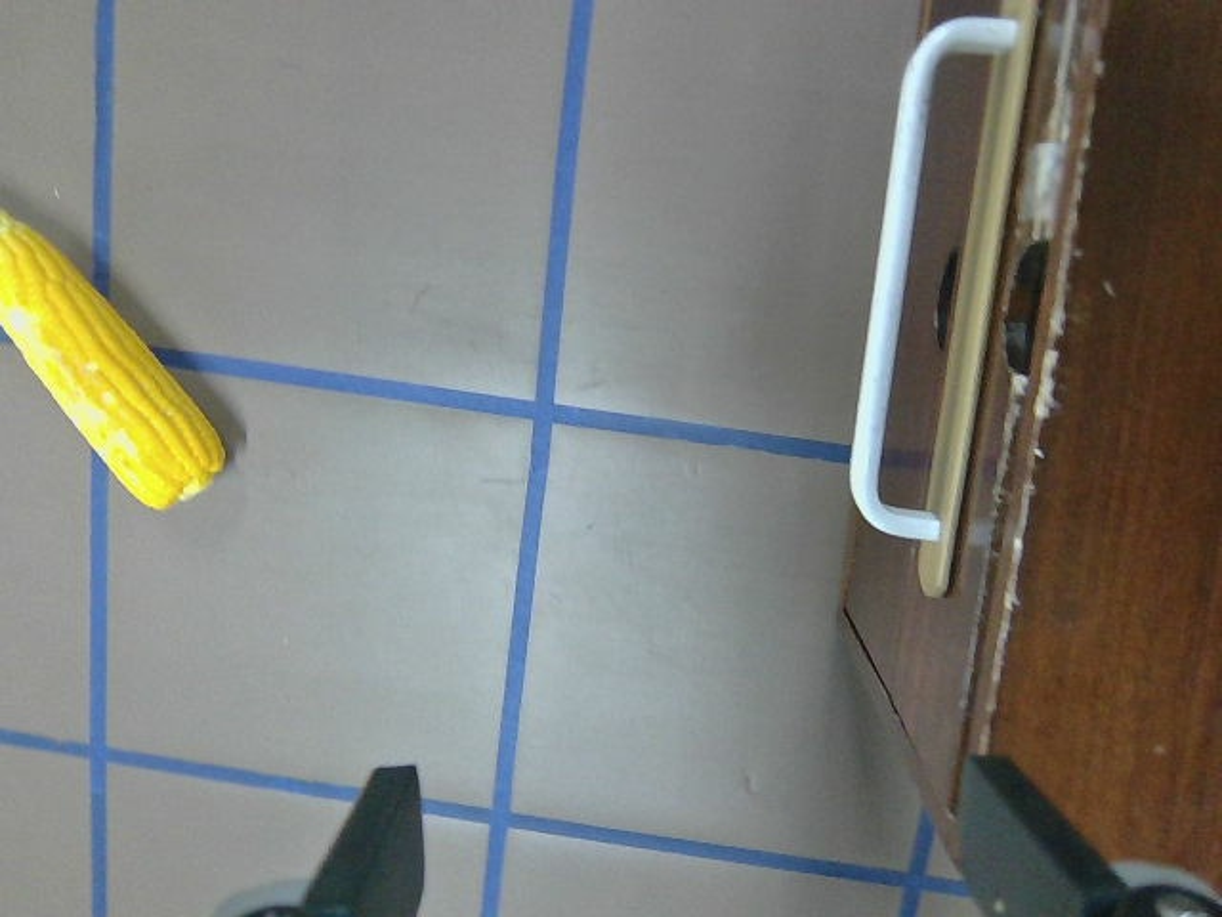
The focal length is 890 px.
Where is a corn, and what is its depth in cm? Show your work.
Location: (134, 411)
Edges: (49, 391), (128, 328)
Apparent span = √((128 − 49)² + (391 − 328)²) = 101 px
Physical span ≈ 4.8 cm
Depth = focal length × physical span ÷ apparent span = 890 × 4.8 ÷ 101 = 42.3 cm
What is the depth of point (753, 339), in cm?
45.4
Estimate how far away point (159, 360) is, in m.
0.478
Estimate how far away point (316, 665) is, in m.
0.506
